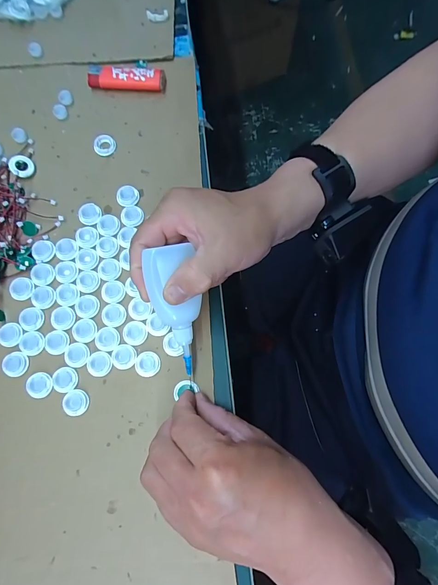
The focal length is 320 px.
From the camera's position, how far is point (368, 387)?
0.309m

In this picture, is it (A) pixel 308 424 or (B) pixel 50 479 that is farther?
(A) pixel 308 424

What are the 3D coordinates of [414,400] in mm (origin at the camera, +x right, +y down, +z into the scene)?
(166, 93, 263)

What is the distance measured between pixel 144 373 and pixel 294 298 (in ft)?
0.813

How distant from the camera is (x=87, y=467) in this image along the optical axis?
263 mm

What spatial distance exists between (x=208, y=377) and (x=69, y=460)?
5.51 inches

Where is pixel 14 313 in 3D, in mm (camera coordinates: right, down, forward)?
(-199, 22, 306)

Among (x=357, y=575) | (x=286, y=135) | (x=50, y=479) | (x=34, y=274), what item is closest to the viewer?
(x=357, y=575)

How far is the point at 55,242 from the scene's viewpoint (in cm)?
32.7

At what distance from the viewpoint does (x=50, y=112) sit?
36.8cm

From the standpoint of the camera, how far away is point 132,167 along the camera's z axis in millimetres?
352

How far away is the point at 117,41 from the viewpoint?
396 millimetres

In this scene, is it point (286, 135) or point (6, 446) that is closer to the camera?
point (6, 446)

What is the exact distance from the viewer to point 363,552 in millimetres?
192

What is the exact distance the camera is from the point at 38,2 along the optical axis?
40.3cm

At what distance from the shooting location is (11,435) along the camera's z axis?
0.881ft

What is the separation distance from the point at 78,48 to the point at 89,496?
0.474 m

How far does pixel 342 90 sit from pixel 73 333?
4.641 feet

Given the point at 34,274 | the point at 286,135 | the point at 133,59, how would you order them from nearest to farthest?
the point at 34,274 < the point at 133,59 < the point at 286,135

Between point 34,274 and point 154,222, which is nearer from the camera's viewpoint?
point 154,222

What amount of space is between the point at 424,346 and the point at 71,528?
32.9 centimetres

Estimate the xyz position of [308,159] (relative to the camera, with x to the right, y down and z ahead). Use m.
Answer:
(0.076, -0.111, 0.283)

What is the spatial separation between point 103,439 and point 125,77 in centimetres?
37.7
